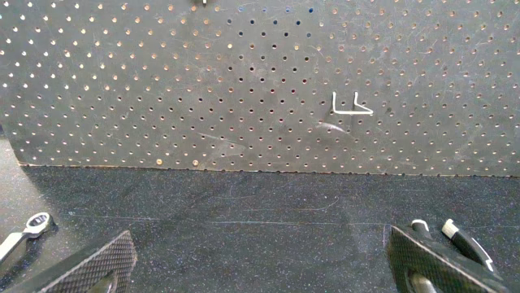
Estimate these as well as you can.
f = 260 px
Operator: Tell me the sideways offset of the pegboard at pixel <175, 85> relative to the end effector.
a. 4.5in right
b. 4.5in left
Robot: b. 4.5in left
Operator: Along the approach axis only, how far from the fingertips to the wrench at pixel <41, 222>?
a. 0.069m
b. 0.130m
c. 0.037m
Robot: b. 0.130m
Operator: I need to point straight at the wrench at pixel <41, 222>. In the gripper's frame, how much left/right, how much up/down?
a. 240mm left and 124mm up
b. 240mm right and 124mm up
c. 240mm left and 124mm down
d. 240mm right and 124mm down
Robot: c. 240mm left and 124mm down
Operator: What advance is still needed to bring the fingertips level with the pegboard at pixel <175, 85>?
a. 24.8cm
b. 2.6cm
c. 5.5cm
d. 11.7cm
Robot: a. 24.8cm
